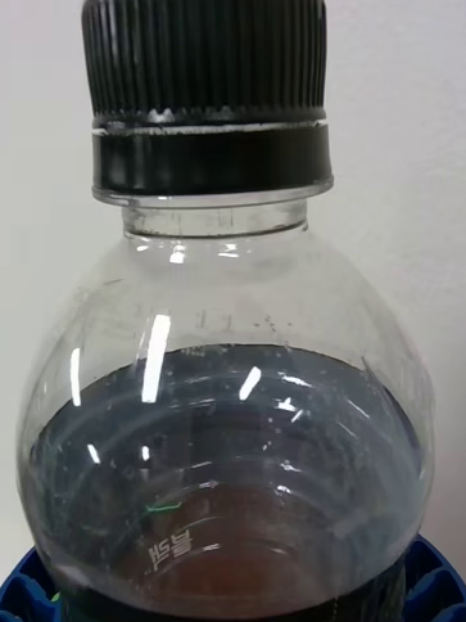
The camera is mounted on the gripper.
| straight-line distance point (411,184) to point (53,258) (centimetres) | 22 |
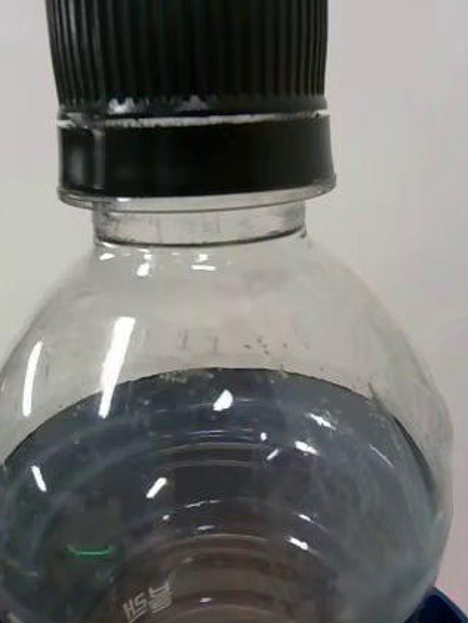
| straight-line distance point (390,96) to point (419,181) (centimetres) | 3 |
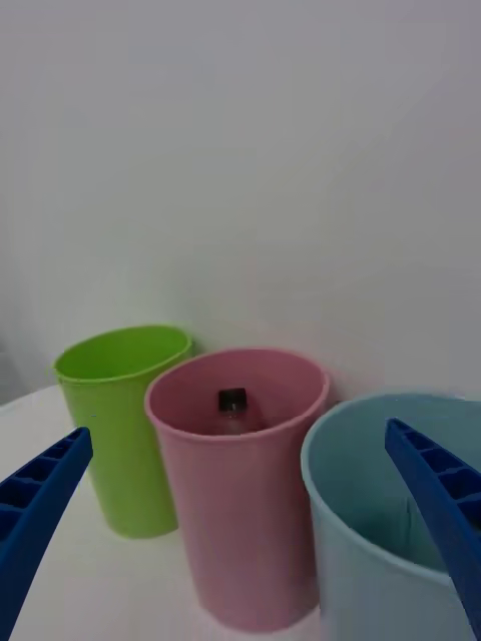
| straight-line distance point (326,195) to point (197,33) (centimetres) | 20 |
